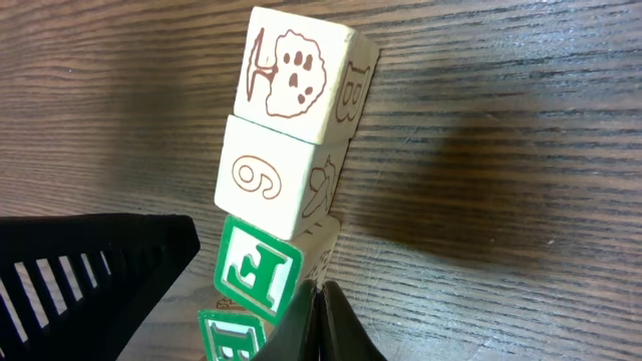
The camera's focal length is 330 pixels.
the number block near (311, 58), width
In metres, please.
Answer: 0.04 m.
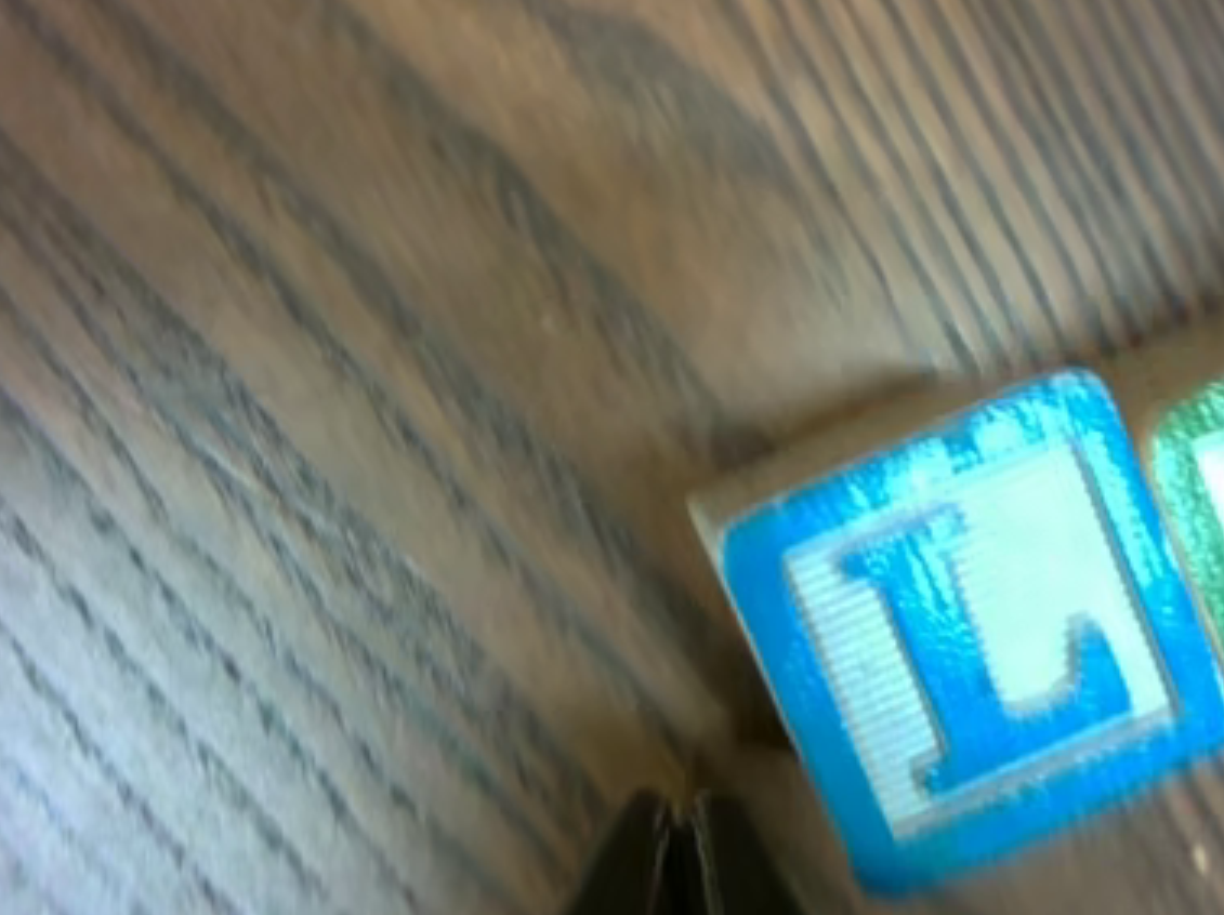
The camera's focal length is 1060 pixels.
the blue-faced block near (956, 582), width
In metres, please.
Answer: 0.03 m.
